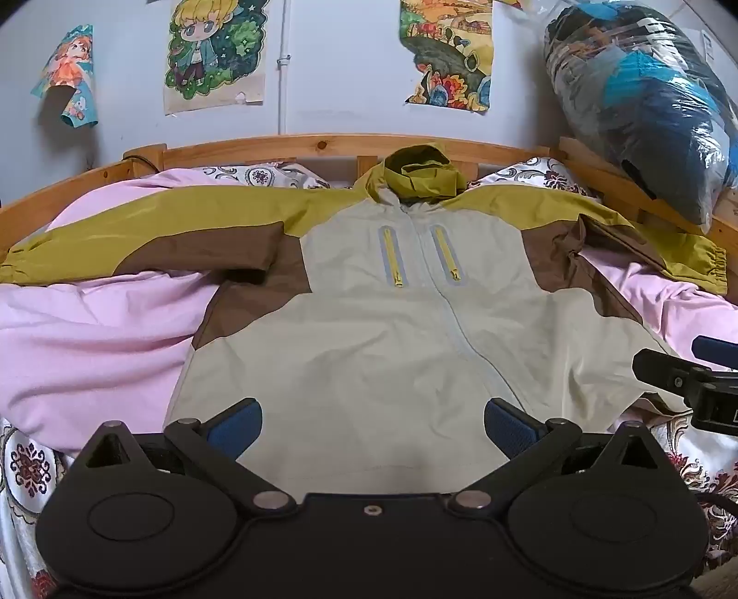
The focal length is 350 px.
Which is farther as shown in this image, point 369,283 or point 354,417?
point 369,283

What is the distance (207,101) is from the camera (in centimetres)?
65.7

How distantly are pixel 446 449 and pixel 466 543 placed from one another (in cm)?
19.8

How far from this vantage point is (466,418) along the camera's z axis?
25.9cm

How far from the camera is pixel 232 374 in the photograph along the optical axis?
0.28 meters

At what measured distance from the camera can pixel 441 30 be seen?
2.149ft

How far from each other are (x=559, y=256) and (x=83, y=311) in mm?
685

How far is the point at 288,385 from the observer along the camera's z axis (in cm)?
29.0

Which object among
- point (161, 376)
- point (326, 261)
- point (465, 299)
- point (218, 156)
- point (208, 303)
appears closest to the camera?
point (161, 376)

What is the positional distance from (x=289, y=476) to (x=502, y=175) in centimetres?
79.6

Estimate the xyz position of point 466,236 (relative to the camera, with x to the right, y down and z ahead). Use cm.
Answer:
(17.0, -14.8, 60.4)

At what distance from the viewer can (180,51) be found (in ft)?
1.84

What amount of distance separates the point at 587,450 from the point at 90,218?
53.8 cm

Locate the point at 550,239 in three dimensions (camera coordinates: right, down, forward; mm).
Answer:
(326, -144, 569)

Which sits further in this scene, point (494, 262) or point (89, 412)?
point (494, 262)

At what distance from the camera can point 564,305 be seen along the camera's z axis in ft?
1.29

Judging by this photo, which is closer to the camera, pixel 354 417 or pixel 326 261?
pixel 354 417

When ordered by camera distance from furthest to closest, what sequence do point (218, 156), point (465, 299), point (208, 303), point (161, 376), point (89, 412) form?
point (218, 156)
point (465, 299)
point (208, 303)
point (161, 376)
point (89, 412)

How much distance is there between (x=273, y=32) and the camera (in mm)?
600

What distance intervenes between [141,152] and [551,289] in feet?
2.97

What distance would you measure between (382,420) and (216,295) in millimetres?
252

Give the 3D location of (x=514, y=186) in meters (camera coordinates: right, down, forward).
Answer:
(0.311, -0.290, 0.678)

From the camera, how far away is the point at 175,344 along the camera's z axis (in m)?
0.30
